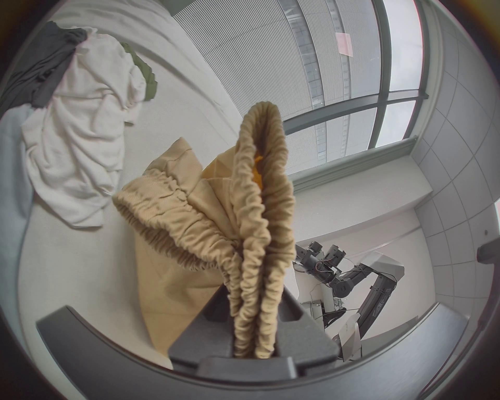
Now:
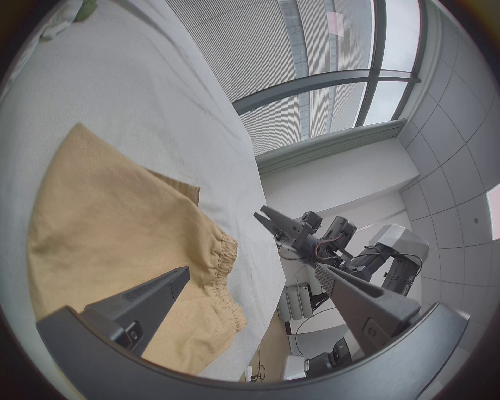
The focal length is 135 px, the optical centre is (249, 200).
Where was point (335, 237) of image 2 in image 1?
[330, 258]
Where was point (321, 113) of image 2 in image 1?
[336, 139]
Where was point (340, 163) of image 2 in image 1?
[355, 184]
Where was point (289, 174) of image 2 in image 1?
[306, 195]
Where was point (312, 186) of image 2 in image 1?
[328, 207]
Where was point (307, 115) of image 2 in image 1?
[323, 141]
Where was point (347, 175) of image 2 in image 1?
[362, 195]
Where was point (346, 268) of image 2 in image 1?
[336, 278]
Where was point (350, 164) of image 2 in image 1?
[365, 185]
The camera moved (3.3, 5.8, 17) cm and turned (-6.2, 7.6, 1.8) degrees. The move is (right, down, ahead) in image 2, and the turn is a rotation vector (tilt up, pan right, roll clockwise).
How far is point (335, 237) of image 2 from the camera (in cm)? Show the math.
Match in image 1: (330, 258)
Lens distortion: too large to triangulate
Depth ~ 24.4 cm
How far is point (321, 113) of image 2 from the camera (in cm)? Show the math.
Match in image 1: (336, 139)
Lens distortion: too large to triangulate
Depth ~ 125.6 cm
